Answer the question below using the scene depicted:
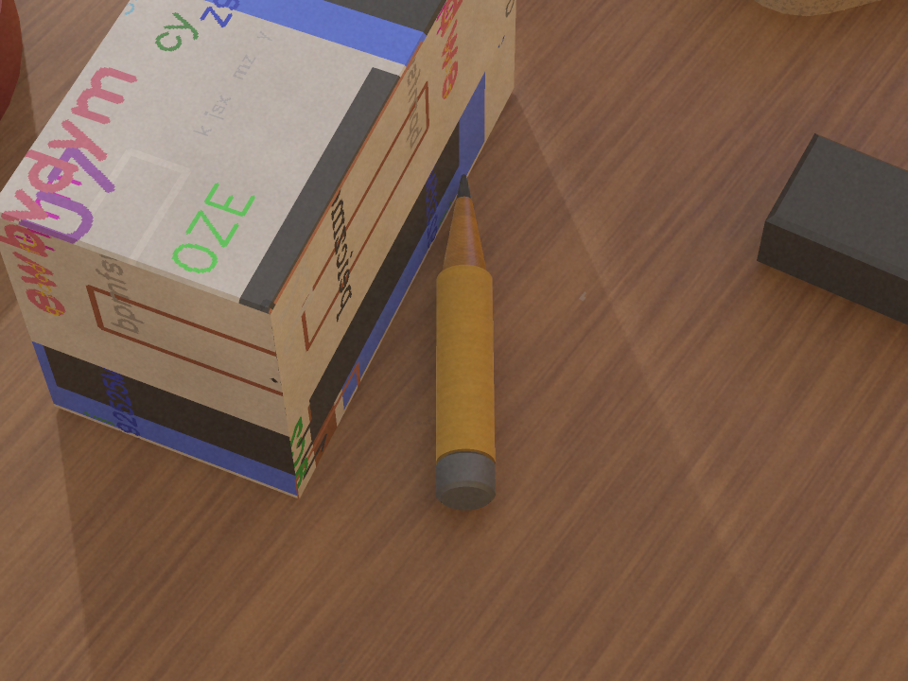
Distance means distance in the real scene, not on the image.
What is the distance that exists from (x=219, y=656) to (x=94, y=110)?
0.387ft

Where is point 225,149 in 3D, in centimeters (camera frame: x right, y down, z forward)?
(-4.6, -3.8, 40.0)

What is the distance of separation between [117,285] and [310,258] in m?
0.039

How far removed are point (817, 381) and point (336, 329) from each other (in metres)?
0.115

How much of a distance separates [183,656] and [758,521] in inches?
5.07

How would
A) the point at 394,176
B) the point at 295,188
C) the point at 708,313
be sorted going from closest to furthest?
the point at 295,188
the point at 394,176
the point at 708,313

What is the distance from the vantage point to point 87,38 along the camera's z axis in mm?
517

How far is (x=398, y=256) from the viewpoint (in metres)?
0.455

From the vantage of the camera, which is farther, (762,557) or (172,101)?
(762,557)

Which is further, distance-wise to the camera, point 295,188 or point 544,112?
point 544,112

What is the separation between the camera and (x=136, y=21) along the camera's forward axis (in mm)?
419

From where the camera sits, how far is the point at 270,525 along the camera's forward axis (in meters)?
0.441

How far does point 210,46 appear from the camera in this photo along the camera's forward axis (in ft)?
1.360

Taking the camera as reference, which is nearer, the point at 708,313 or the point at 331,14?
the point at 331,14

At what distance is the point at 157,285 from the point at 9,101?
13.8 cm

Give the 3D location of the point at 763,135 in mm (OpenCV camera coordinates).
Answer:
(77, -51, 498)

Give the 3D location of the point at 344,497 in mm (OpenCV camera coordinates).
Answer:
(-24, 35, 445)

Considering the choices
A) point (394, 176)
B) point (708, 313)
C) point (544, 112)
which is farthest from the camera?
point (544, 112)

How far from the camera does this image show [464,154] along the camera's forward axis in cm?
48.1

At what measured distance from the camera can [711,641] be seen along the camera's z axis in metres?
0.426

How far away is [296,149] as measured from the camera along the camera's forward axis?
0.400 metres

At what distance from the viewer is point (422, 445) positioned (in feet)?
1.483

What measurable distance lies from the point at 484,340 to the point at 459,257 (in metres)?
0.023
